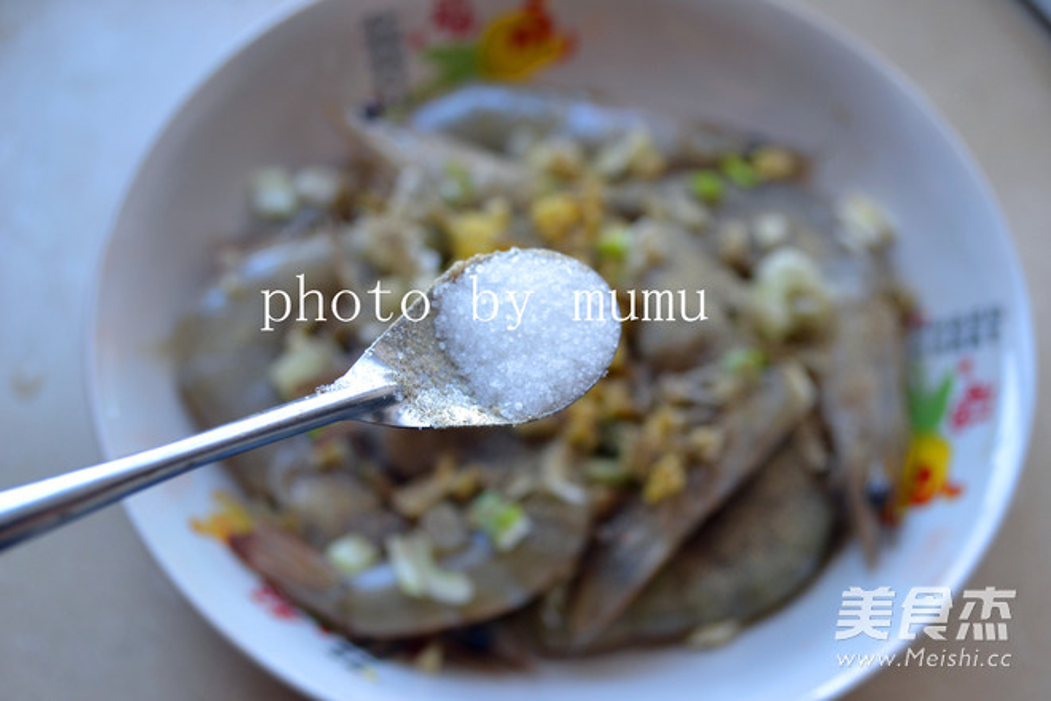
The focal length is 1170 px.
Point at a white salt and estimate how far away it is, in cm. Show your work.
Pixel: (527, 330)
Edges: (437, 311), (615, 348)
Apparent span = sqrt((615 - 437)^2 + (348 - 311)^2) = 182 px
True span: about 3.0 cm
Distance = focal length * true span / apparent span = 1170 * 3.0 / 182 = 19.3 cm
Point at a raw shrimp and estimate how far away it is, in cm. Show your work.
Pixel: (726, 560)
Edges: (548, 652), (828, 493)
Apparent span = sqrt((828 - 548)^2 + (652 - 493)^2) = 322 px
True span: about 7.6 cm
Distance = focal length * true span / apparent span = 1170 * 7.6 / 322 = 27.6 cm
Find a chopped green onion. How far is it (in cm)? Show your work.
Pixel: (425, 571)
Edges: (387, 542), (465, 603)
Apparent span = sqrt((465 - 387)^2 + (603 - 542)^2) = 99 px
True span: about 2.2 cm
Distance = focal length * true span / apparent span = 1170 * 2.2 / 99 = 26.0 cm
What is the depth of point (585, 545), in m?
0.271
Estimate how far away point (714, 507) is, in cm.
27.5
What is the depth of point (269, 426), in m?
0.177
